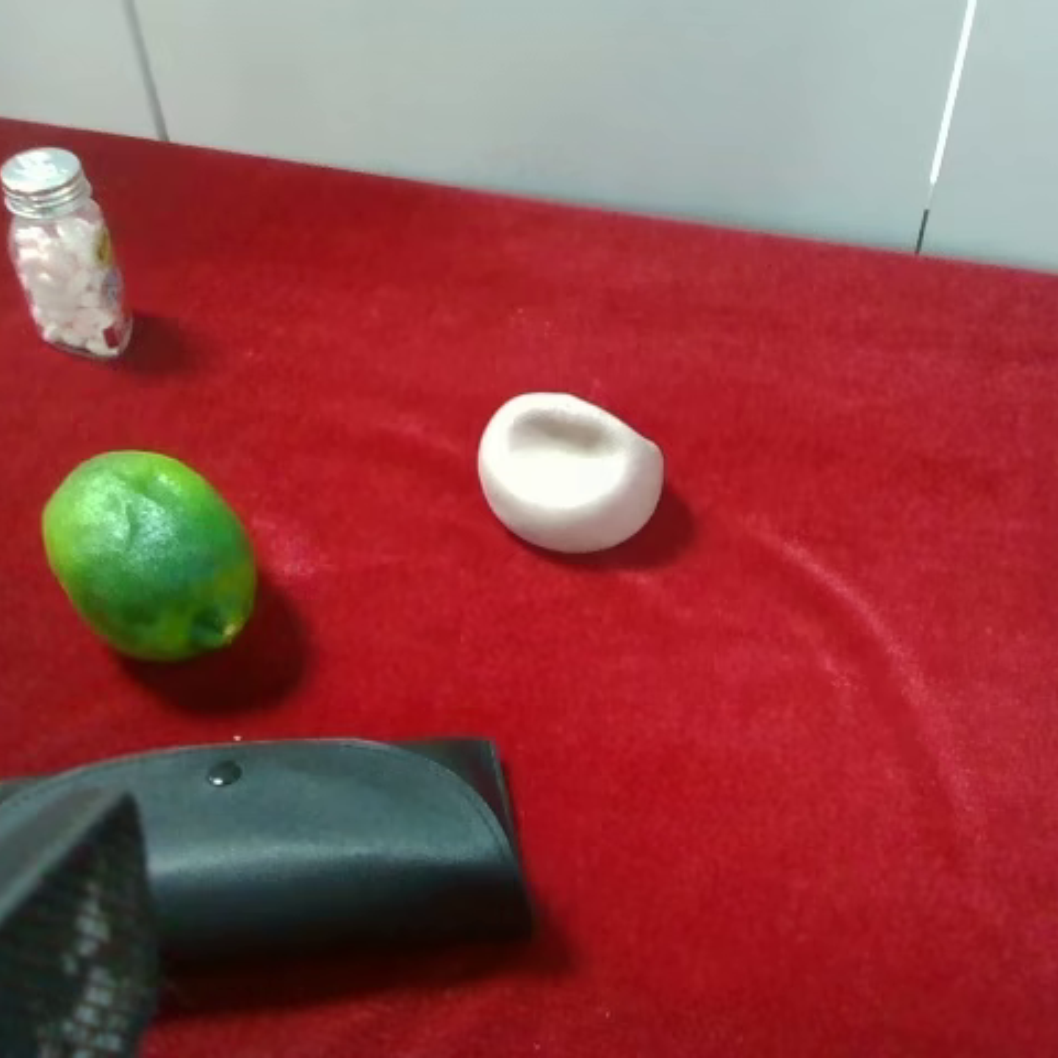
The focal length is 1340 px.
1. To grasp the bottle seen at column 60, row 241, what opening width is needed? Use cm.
4.1 cm
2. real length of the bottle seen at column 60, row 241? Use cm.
8.8 cm
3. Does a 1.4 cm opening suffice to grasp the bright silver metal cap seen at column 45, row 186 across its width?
No
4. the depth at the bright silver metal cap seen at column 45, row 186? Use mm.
535 mm
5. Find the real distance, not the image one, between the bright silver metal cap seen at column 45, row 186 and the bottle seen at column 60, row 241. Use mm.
24 mm
